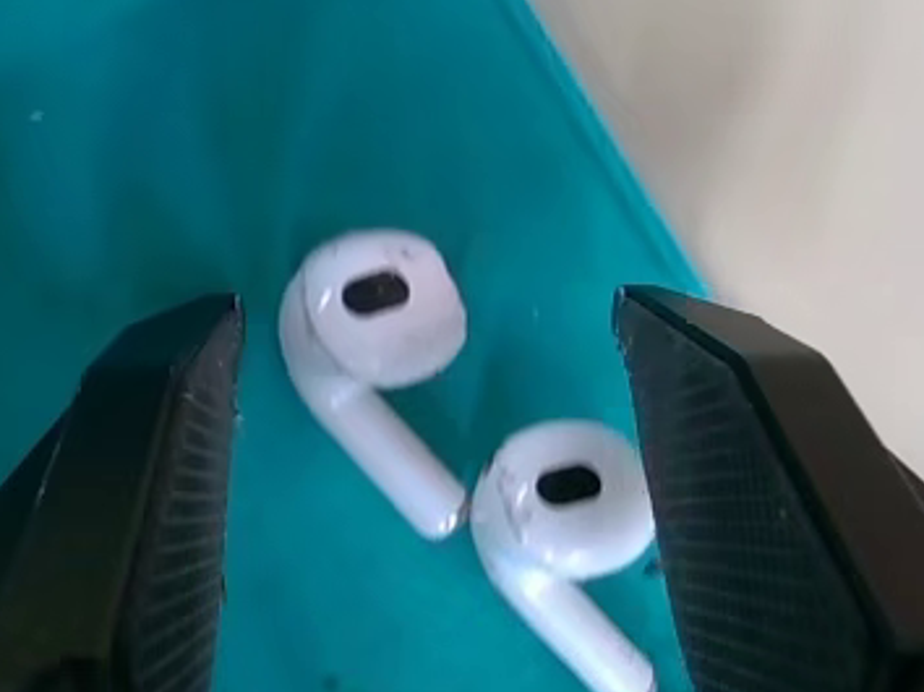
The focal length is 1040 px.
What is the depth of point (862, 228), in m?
0.127
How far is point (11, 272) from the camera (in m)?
0.104
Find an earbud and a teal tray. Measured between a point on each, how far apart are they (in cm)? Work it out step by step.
Earbud: at (559, 513), depth ≈ 10.3 cm
Teal tray: at (251, 43), depth ≈ 11.1 cm
Difference in the image plane ≈ 5.7 cm
Depth difference = 11.1 - 10.3 = 0.8 cm
Distance = sqrt(difference in the image plane^2 + depth difference^2) = sqrt(5.7^2 + 0.8^2) = 5.8 cm
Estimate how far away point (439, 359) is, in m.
0.105
